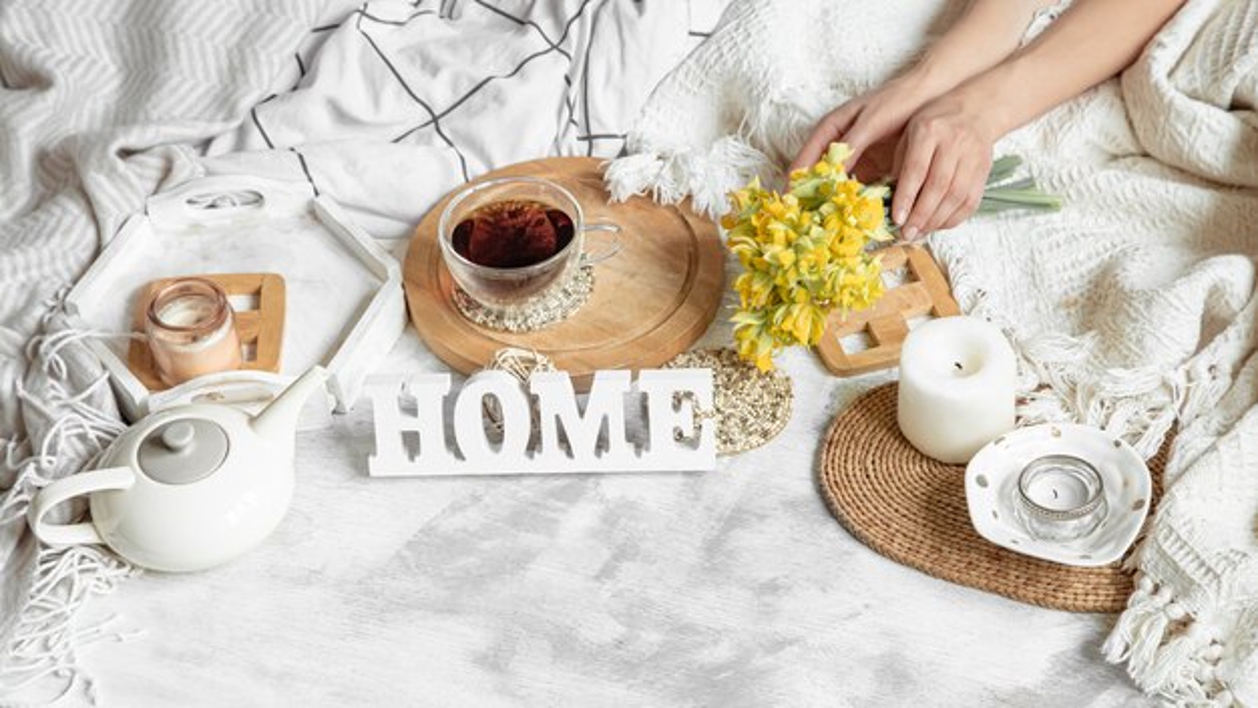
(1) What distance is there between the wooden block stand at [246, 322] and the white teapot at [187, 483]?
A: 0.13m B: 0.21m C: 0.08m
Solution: B
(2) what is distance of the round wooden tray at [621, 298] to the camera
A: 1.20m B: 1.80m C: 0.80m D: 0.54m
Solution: B
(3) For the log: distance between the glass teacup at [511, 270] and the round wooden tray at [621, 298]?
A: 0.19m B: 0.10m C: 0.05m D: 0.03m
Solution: B
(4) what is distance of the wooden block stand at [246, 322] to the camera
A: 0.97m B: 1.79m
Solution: B
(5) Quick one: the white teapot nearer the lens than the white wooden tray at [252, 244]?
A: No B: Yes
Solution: B
